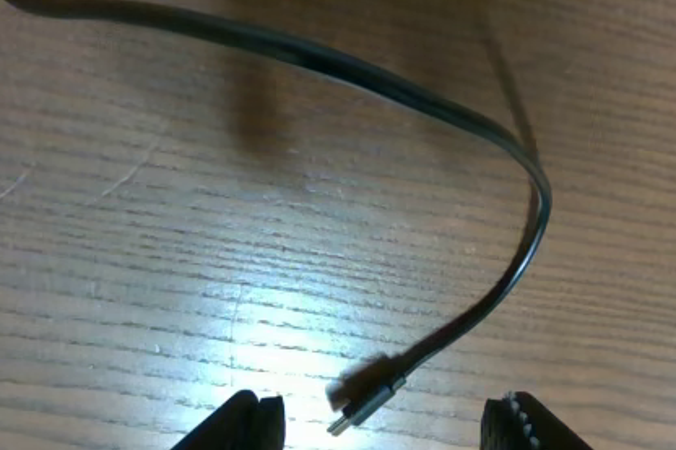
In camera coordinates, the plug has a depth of 166 mm.
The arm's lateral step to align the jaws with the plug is 4 mm left.
